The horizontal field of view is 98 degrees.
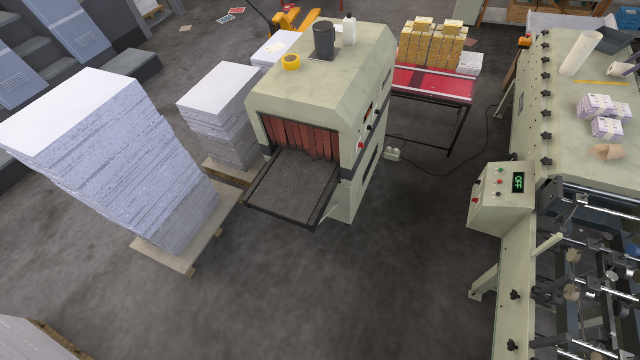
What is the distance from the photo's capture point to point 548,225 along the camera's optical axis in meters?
2.273

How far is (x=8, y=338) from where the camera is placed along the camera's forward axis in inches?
64.57

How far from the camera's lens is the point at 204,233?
2.361m

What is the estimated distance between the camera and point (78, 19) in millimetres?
3613

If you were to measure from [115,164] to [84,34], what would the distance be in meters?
3.433

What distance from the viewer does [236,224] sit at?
2530 mm

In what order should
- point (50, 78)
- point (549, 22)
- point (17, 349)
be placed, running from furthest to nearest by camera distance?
point (50, 78)
point (549, 22)
point (17, 349)

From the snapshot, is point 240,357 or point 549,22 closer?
point 240,357

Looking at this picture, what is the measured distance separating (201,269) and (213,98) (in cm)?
140.8

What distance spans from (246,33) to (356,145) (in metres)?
4.077

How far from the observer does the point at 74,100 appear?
4.789 feet

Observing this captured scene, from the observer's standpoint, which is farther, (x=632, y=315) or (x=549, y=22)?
(x=549, y=22)

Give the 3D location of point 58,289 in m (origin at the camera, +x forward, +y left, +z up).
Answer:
(2.310, 2.175, -0.911)

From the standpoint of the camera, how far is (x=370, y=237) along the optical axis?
7.691ft

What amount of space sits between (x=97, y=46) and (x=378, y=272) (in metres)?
4.678

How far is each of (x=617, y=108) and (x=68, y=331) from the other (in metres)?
4.003

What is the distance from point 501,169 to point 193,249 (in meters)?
2.313

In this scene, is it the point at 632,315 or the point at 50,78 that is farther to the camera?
the point at 50,78

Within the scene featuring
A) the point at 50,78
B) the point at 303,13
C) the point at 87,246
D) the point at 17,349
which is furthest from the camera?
the point at 303,13

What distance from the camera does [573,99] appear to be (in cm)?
177.4

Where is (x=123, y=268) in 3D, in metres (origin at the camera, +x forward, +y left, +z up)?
(2.371, 1.677, -0.755)

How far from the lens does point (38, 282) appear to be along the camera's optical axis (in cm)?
236.2

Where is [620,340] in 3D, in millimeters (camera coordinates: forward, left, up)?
(1410, -1526, -815)
